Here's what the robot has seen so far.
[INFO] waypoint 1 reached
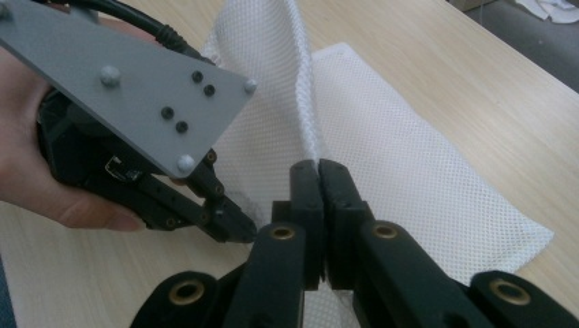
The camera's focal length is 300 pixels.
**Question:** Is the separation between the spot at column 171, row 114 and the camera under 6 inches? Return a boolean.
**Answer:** True

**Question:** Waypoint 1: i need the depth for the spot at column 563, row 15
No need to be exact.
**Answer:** 23 inches

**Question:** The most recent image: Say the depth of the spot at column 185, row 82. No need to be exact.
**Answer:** 5 inches

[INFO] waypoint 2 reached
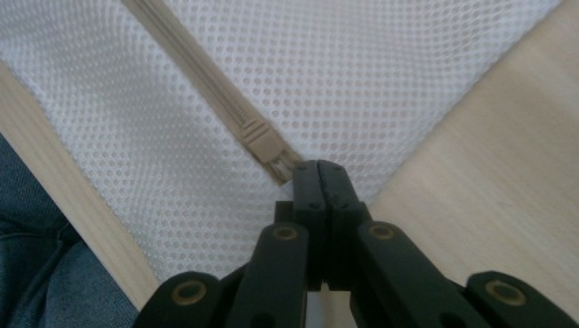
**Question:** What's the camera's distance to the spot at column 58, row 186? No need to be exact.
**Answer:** 6 inches

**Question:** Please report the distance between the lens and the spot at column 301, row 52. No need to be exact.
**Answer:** 4 inches

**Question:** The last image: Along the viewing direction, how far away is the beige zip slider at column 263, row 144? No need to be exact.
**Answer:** 4 inches

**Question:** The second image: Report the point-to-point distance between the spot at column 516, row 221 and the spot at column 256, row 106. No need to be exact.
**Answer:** 5 inches

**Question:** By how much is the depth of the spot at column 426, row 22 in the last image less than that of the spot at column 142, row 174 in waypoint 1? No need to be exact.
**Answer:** 1 inch

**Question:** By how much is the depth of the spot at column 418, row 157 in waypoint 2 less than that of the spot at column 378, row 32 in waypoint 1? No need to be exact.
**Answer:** 9 inches

